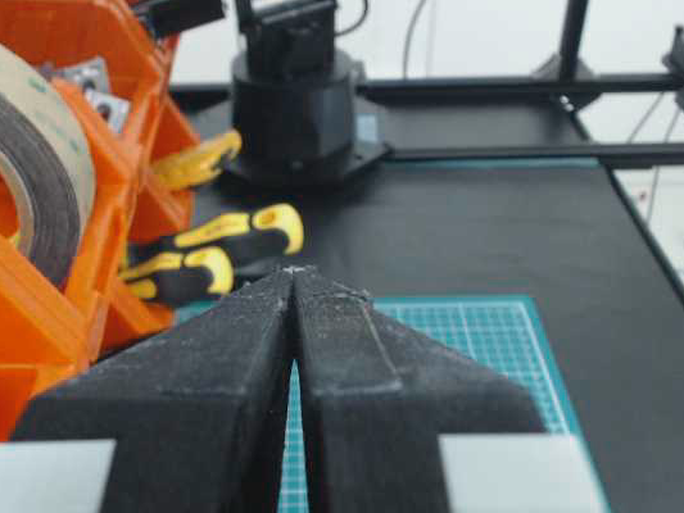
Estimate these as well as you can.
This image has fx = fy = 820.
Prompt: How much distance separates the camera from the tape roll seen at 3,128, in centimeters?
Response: 25.1 centimeters

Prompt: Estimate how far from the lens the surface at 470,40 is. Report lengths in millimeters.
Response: 1895 millimeters

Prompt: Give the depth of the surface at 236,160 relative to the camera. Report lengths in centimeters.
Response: 79.3 centimeters

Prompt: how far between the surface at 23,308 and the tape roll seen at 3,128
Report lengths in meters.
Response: 0.061 meters

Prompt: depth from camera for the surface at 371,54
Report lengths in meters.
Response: 1.770 meters

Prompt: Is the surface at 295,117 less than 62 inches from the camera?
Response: Yes

